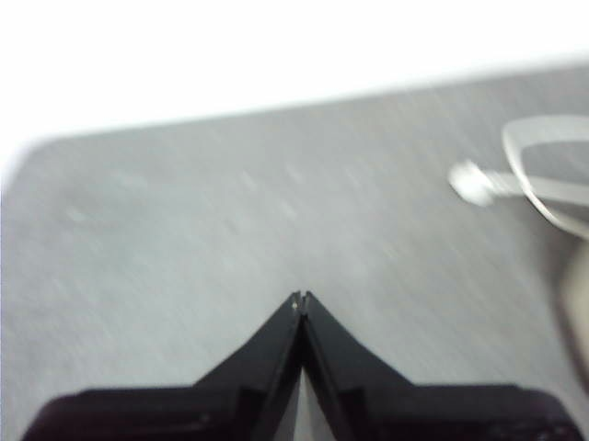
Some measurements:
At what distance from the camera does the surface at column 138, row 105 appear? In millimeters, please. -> Looks like 672 millimeters.
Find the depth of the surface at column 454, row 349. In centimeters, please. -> The depth is 39.2 centimeters.
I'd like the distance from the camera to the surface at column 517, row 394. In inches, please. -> Roughly 2.2 inches from the viewpoint.
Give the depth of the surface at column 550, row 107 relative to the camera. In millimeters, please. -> The depth is 628 millimeters.
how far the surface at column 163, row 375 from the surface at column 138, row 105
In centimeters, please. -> That's roughly 44.9 centimeters.
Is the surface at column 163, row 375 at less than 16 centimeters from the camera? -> No
